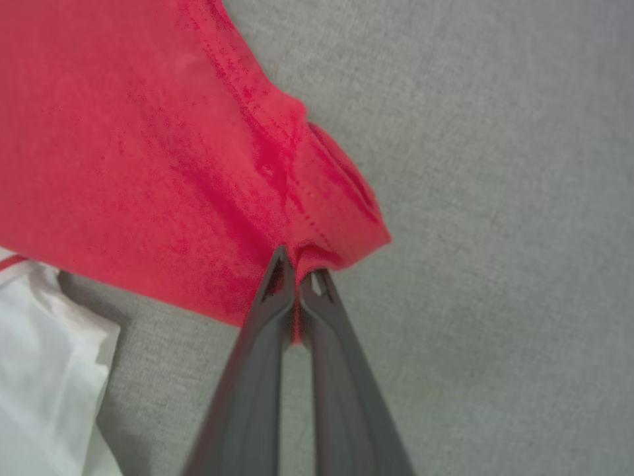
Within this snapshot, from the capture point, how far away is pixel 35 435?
0.398 ft

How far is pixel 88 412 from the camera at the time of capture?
12.6 cm

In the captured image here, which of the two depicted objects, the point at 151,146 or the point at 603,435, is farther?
the point at 603,435

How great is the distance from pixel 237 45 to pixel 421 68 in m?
0.088

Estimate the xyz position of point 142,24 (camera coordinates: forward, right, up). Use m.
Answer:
(0.130, -0.075, 0.093)

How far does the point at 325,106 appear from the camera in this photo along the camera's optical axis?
5.87 inches

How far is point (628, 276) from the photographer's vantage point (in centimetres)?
18.3

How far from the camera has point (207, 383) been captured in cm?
14.9

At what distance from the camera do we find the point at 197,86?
0.135 metres

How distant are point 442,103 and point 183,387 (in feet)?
0.605

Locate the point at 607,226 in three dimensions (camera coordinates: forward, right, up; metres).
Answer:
(0.180, 0.157, 0.006)

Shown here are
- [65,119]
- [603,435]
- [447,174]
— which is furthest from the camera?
[603,435]

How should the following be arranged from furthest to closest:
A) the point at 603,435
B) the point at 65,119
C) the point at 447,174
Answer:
the point at 603,435 > the point at 447,174 > the point at 65,119

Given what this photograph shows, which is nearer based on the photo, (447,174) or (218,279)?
(218,279)

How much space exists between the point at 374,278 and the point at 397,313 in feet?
0.070

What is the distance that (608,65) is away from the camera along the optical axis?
0.180m

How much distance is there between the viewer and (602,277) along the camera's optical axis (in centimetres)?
18.0

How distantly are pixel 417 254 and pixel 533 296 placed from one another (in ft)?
0.224

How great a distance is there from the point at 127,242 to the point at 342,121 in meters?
0.111

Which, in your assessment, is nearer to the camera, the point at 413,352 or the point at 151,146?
the point at 151,146

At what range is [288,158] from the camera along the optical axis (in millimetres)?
139

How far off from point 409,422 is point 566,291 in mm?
107

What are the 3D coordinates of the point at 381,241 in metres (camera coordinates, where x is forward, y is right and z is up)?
(0.155, 0.030, -0.001)
